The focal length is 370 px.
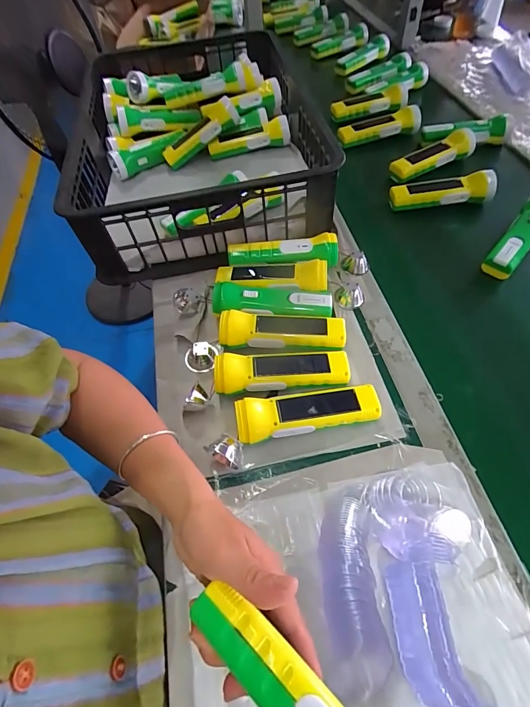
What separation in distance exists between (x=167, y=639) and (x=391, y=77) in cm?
128.5

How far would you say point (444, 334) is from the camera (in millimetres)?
766

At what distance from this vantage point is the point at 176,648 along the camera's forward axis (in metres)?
0.338

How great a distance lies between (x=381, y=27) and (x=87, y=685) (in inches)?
64.63

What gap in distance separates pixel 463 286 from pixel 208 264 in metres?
0.484

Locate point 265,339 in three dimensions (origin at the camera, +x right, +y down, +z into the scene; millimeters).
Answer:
(0, -18, 485)

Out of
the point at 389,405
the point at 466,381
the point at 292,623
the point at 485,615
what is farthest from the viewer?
the point at 466,381

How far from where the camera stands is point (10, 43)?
829 mm

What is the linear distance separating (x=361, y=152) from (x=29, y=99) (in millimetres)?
800

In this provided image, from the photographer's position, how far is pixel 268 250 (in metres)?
0.563

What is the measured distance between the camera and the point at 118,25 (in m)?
2.017

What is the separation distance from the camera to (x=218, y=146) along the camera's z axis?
0.752 meters

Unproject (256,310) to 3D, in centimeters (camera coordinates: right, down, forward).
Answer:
(-1.2, -5.8, 50.6)

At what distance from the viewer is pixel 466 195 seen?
2.173 ft

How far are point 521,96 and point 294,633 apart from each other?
4.073 ft

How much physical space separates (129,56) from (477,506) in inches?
41.58

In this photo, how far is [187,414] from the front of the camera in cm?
46.1

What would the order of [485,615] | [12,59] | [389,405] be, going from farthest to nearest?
[12,59] > [389,405] > [485,615]

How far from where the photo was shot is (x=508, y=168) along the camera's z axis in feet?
2.640

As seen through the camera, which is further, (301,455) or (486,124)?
(486,124)

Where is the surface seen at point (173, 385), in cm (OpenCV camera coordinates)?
(-12.0, 4.2, 49.0)

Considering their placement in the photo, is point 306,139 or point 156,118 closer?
point 306,139

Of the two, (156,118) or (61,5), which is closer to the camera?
(156,118)
